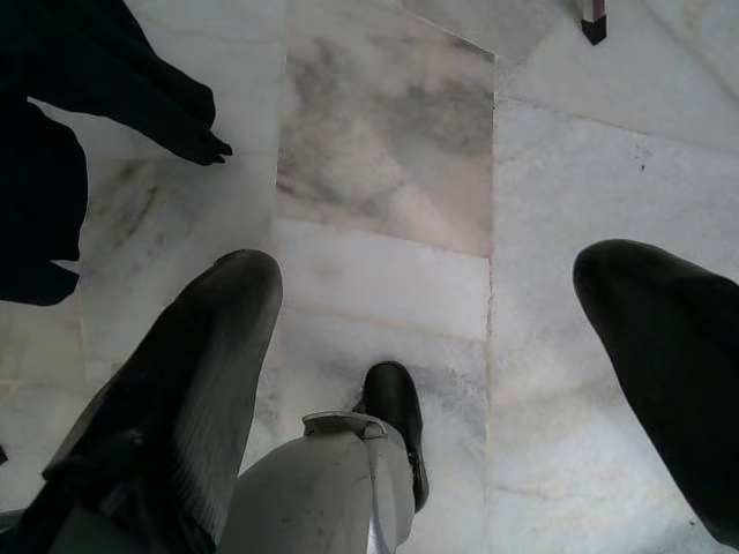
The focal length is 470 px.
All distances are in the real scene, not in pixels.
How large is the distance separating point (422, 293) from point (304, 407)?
0.224m

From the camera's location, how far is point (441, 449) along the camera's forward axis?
24.20 inches

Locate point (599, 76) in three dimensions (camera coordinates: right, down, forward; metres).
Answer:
(0.312, -0.266, 0.644)

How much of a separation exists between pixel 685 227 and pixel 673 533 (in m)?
0.384

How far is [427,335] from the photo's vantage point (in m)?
0.631

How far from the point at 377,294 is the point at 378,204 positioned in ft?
0.413

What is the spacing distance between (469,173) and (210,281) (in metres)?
0.602

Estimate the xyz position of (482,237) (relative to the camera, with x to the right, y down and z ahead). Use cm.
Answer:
(14.9, -4.5, 63.7)

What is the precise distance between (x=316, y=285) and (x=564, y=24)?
0.501 m

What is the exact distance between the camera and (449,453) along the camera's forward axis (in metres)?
0.613

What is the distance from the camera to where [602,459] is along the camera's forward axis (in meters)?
0.595

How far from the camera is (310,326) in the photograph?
651 mm

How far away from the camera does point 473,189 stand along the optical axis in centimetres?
64.5

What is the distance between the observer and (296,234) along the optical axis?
66.8 centimetres

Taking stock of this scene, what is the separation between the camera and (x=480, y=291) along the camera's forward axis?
2.066 feet

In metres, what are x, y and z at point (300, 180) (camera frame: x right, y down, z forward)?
(-0.103, -0.129, 0.676)

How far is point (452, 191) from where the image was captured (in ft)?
2.127

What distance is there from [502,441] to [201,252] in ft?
1.616
